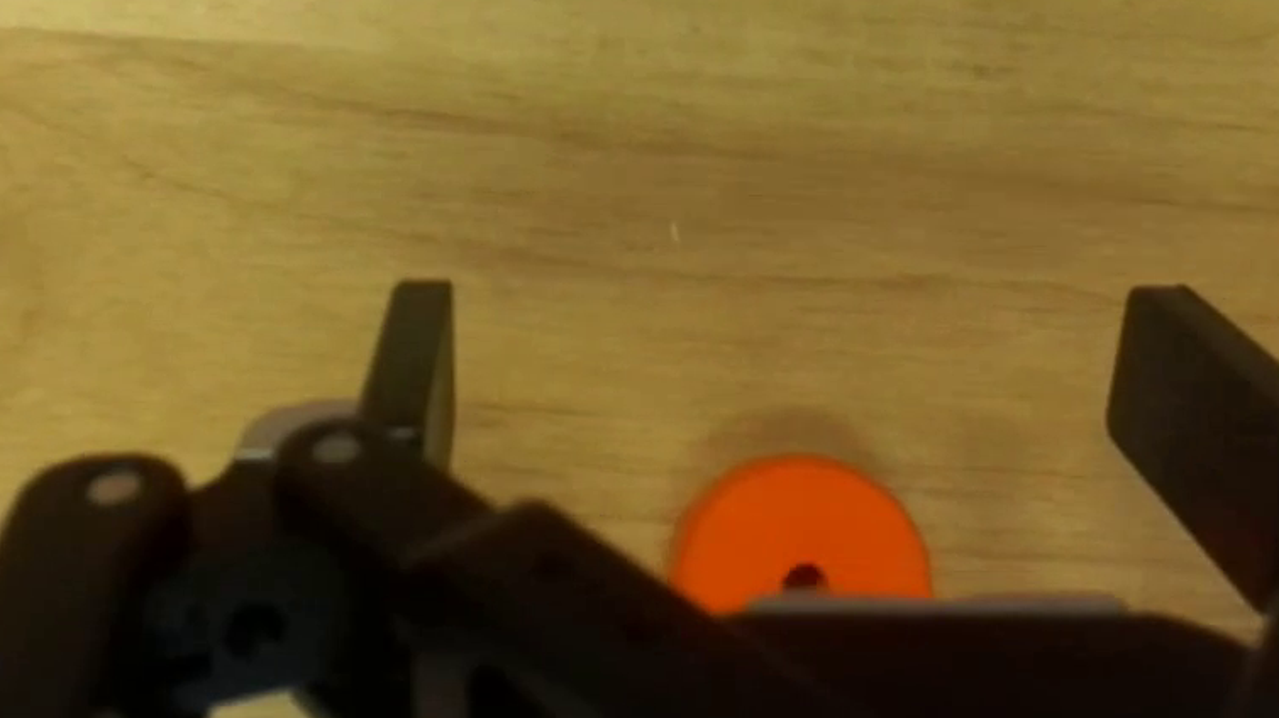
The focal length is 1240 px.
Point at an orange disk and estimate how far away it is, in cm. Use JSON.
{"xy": [802, 532], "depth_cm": 17.5}
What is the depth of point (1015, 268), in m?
0.19
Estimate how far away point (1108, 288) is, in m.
0.20
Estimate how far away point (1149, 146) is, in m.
0.20
